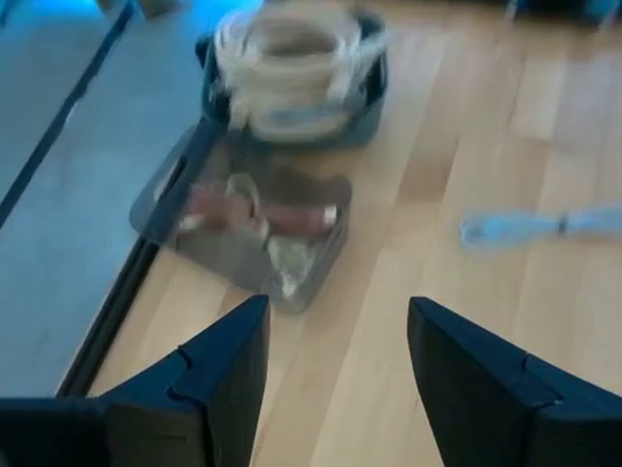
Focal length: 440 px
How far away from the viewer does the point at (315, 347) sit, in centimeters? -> Roughly 43.1 cm from the viewpoint.
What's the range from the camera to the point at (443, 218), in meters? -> The depth is 0.467 m.
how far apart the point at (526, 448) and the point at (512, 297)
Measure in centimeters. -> That's roughly 39.9 cm.
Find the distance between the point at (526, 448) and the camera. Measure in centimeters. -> About 6.0 cm.
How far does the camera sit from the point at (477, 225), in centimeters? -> I'd say 45.7 cm.
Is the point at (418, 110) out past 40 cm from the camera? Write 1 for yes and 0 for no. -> 1
